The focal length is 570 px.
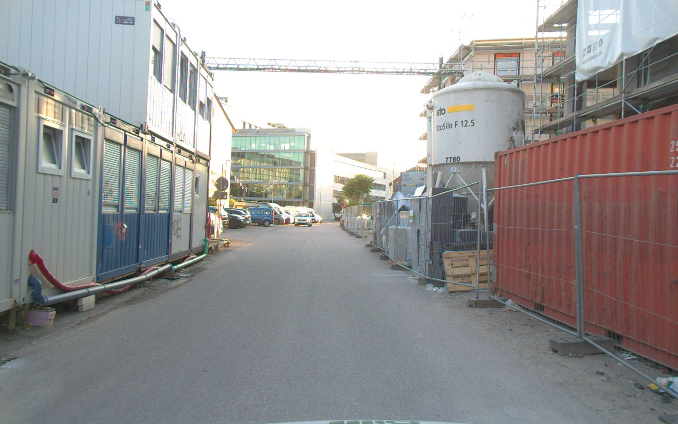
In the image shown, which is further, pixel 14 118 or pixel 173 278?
pixel 173 278

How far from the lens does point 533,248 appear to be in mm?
9072

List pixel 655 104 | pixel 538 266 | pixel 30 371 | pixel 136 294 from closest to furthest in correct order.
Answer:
pixel 30 371, pixel 538 266, pixel 136 294, pixel 655 104

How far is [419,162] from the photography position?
5002cm

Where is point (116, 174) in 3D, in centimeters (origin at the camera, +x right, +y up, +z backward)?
(-412, 58, -1030)

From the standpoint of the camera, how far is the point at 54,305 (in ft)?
25.5

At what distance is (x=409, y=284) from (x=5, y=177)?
9.46m

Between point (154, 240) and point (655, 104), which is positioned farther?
point (655, 104)

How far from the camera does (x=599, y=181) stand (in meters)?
6.12

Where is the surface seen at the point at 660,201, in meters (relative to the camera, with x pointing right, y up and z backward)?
(3.34, 0.07, -6.03)

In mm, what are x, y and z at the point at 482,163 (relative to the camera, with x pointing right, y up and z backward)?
(3387, 1060, -13969)

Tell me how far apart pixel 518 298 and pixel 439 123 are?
6272 mm

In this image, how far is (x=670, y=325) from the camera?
580cm

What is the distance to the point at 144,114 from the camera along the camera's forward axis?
39.0ft

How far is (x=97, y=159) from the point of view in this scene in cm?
940

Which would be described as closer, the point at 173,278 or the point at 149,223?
the point at 149,223

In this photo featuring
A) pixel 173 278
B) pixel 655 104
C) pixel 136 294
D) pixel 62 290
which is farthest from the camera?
pixel 655 104

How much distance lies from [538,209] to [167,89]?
359 inches

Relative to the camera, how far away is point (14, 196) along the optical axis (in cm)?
682

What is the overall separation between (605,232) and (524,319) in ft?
7.77

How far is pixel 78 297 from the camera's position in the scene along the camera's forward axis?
853 cm

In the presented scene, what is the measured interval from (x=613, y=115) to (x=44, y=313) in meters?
17.1

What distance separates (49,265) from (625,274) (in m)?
7.39
